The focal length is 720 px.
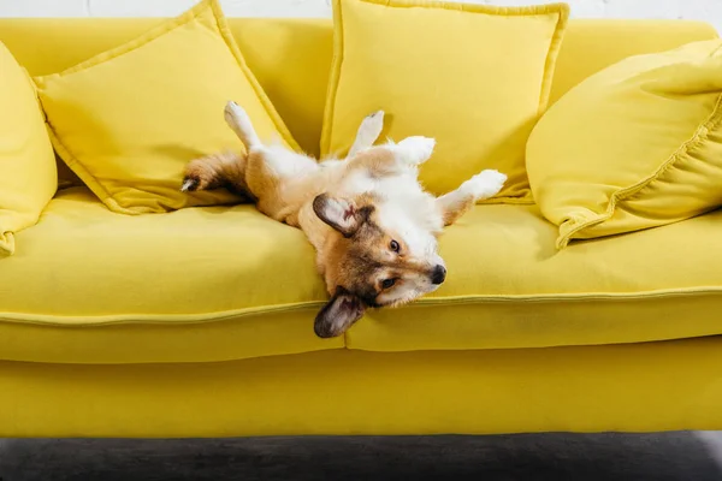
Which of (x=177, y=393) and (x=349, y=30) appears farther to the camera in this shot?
(x=349, y=30)

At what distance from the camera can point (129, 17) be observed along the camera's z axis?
7.81ft

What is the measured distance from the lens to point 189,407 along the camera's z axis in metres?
1.58

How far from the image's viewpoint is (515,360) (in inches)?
61.5

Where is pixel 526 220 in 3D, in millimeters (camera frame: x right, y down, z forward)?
(389, -47, 1690)

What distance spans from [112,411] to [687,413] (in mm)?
1254

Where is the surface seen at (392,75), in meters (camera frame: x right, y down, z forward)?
(0.09, -0.47, 2.05)

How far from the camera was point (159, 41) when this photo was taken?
212cm

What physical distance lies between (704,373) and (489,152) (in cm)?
81

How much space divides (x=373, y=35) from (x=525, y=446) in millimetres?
1259

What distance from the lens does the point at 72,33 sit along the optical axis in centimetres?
225

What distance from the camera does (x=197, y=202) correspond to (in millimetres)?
2008

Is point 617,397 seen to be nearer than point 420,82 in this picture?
Yes

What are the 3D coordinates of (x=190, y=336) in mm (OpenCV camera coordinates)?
(-351, 197, 1481)

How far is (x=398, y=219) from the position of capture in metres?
1.65

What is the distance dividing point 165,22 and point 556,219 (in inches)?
52.7

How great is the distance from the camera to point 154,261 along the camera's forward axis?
58.5 inches

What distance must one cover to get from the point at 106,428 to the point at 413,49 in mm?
1291

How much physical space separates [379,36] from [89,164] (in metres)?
0.90

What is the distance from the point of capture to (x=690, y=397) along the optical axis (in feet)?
5.08

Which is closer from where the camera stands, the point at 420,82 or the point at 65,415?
the point at 65,415
